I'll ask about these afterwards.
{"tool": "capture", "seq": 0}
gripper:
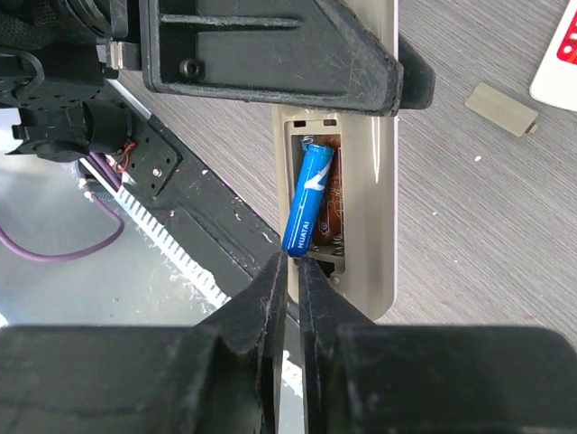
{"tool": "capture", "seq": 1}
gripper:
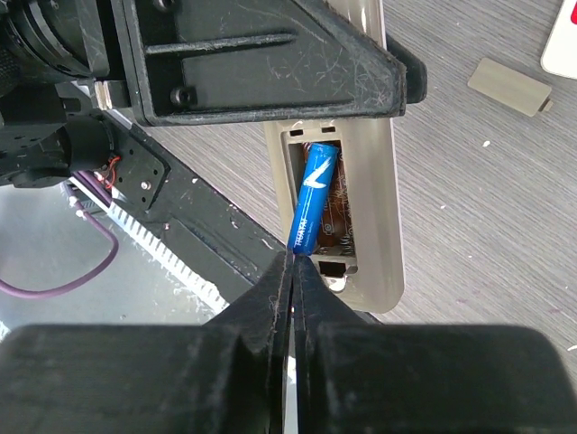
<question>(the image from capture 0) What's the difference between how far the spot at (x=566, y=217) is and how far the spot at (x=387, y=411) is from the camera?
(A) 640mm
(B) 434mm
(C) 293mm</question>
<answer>C</answer>
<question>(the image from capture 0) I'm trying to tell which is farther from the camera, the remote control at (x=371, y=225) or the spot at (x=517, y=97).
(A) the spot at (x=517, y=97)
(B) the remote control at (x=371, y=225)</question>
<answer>A</answer>
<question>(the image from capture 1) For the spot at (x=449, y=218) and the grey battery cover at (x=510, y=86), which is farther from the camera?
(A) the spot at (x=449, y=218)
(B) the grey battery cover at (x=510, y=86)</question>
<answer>A</answer>
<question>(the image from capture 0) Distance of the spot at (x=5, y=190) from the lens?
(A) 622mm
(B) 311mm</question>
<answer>A</answer>
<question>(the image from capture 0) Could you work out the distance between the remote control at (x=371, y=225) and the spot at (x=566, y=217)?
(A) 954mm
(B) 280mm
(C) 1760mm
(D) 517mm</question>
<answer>B</answer>
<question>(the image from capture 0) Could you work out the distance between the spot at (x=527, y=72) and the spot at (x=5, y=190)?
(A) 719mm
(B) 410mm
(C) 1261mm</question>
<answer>A</answer>
